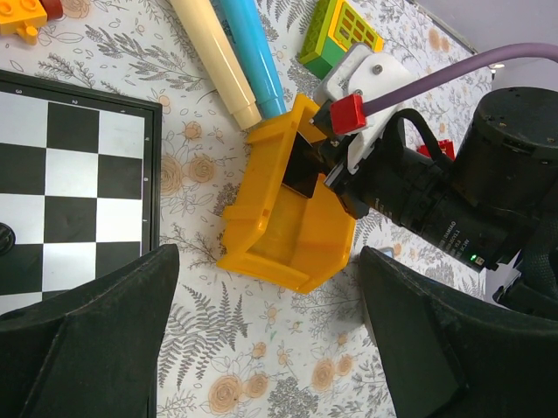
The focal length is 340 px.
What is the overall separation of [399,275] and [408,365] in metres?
0.026

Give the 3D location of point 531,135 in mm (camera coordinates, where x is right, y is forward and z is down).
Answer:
(128, 175, -38)

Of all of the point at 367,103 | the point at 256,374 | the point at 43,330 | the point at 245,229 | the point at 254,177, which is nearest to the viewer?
the point at 43,330

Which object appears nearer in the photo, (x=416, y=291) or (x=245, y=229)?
(x=416, y=291)

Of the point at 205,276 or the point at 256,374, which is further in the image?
the point at 256,374

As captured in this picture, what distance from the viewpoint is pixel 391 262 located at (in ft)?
0.384

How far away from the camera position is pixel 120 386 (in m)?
0.092

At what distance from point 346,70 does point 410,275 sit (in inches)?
5.69

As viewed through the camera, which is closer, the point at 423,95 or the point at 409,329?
the point at 409,329

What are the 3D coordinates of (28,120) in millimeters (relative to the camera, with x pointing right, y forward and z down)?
(-182, 244, -65)

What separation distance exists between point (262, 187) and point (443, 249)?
162 mm

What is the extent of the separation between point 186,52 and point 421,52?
1.482 feet

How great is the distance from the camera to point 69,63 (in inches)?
10.96

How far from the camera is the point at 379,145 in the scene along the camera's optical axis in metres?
0.266

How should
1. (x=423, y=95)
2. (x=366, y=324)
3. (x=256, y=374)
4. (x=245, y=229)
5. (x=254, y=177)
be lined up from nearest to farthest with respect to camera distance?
(x=245, y=229) < (x=254, y=177) < (x=256, y=374) < (x=366, y=324) < (x=423, y=95)

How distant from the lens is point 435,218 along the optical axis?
24.3cm

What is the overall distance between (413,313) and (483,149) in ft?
0.458

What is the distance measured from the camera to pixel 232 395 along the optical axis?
0.365 m

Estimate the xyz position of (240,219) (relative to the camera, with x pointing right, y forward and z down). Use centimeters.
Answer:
(-3.7, 32.9, 1.1)

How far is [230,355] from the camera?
36.5cm

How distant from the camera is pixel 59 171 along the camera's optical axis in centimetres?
25.5

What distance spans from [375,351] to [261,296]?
239mm

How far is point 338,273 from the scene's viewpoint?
47.0 centimetres
